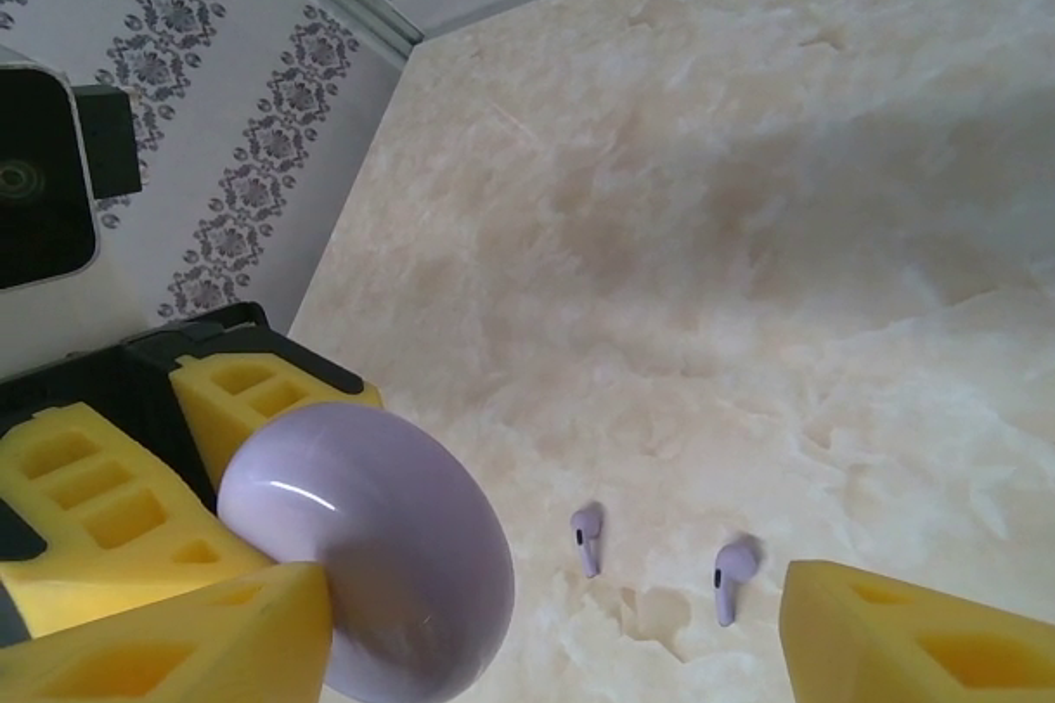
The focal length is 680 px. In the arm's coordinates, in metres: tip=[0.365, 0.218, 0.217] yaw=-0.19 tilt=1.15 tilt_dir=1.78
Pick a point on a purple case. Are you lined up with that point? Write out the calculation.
Purple case: pixel (373, 556)
Spot straight below the gripper: (964, 683)
Offset right in the image: about -0.013 m
Offset up in the image: about 0.004 m
Image right, in the arm's axes = (cos(yaw), sin(yaw)) = (cos(-0.19), sin(-0.19)) = (0.982, -0.189)
Image up, in the arm's axes = (-sin(yaw), cos(yaw)) = (0.189, 0.982)
Move = offset right * image right + offset up * image up = -0.013 * (0.982, -0.189) + 0.004 * (0.189, 0.982) = (-0.012, 0.006) m
Goal = tip + move = (0.365, 0.218) + (-0.012, 0.006) = (0.353, 0.224) m
Distance to move = sqrt((-0.012)^2 + 0.006^2) = 0.013 m
Lined up (within 0.02 m)? 0.013 < 0.02, so yes
